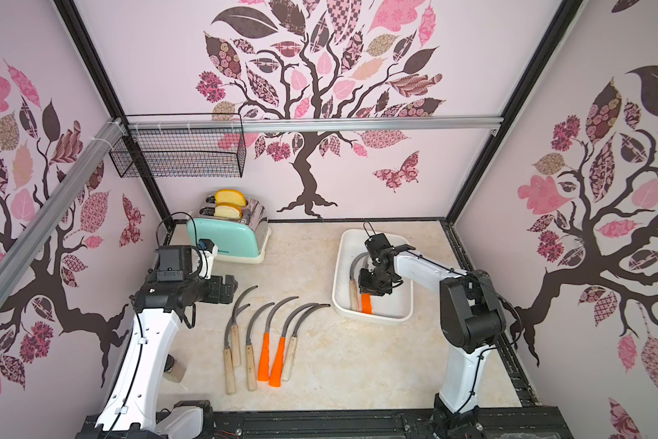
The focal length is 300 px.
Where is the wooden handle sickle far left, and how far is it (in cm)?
(230, 377), 83.1 cm
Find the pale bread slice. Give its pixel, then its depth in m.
(226, 210), 0.997 m
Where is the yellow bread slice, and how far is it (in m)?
(241, 201), 1.034 m
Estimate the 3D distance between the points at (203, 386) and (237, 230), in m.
0.481
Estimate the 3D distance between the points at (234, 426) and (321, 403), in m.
0.232
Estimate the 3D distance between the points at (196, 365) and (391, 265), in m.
0.629
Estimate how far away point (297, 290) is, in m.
1.030
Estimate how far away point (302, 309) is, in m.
0.981
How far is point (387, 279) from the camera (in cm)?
83.0
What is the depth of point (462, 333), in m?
0.525
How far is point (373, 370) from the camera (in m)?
0.859
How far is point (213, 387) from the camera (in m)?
0.827
